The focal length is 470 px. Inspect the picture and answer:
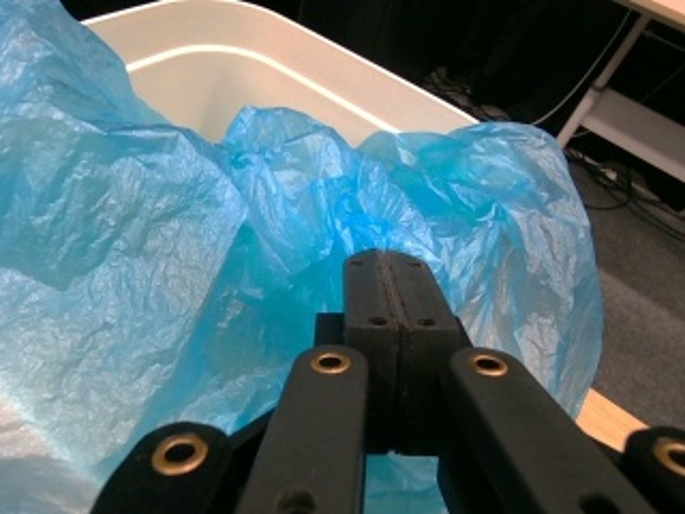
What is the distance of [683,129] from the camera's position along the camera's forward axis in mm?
1468

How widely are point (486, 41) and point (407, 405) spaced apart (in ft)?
6.987

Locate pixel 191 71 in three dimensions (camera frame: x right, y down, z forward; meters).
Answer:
(-0.073, -0.089, 0.223)

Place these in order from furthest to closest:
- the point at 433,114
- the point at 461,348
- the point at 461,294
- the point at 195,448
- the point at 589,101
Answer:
the point at 589,101 → the point at 433,114 → the point at 461,294 → the point at 461,348 → the point at 195,448

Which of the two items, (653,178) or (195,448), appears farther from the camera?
(653,178)

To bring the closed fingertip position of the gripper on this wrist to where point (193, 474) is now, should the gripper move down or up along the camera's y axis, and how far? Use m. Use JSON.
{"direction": "down", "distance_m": 0.019}

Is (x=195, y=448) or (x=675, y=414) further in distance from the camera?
(x=675, y=414)

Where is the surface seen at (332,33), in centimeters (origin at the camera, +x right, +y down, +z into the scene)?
(-3.1, -71.6, 148.2)

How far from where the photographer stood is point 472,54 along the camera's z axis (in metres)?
1.979

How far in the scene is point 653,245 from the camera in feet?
5.464

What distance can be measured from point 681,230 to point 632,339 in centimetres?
67.4

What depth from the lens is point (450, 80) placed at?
208.6 cm

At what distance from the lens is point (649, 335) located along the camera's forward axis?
1.381m

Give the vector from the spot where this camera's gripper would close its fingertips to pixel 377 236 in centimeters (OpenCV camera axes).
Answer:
(0.2, -1.3, 3.4)

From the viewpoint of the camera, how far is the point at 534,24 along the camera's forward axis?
174.0cm

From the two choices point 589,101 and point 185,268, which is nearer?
point 185,268

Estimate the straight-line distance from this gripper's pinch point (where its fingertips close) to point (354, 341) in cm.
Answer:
3.4

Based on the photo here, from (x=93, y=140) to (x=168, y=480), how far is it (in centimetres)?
11.1

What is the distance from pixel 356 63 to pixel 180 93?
88mm

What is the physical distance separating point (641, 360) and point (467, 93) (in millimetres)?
1299

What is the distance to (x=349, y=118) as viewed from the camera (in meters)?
0.217

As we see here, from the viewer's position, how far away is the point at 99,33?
0.595 ft

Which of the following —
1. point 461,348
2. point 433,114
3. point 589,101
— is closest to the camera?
point 461,348

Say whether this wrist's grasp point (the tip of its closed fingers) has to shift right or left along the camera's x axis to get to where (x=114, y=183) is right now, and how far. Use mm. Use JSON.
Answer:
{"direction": "left", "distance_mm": 72}

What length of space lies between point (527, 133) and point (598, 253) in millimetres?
1614

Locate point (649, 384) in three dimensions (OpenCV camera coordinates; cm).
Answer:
(83.9, 34.8, 126.3)

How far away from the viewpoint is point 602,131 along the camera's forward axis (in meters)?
1.599
